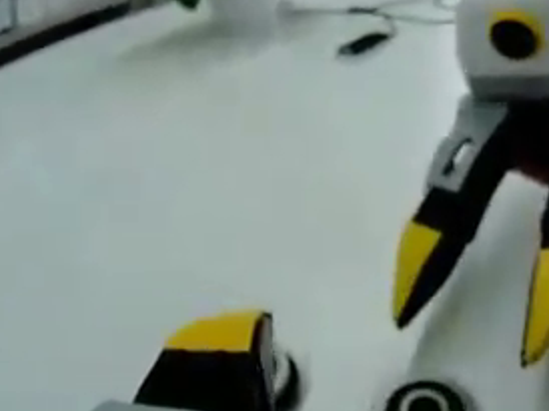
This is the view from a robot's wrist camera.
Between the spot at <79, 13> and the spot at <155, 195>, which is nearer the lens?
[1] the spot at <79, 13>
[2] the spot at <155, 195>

[2] the spot at <155, 195>

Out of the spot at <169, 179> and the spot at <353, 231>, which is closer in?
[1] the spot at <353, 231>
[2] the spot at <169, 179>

[1] the spot at <353, 231>

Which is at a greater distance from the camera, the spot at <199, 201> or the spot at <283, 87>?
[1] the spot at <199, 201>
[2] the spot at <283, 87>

[2] the spot at <283, 87>

